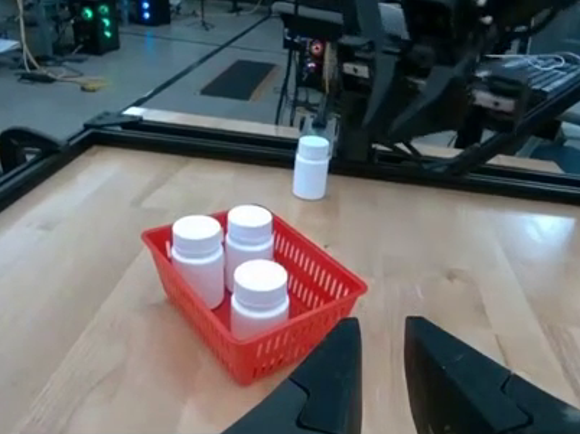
<question>What gripper opening do I need for the smooth round cap located at [195, 229]?</question>
<answer>~35 millimeters</answer>
<question>What depth would a depth sensor at the camera report for the pill bottle located at [198, 260]?</question>
<answer>~356 millimeters</answer>
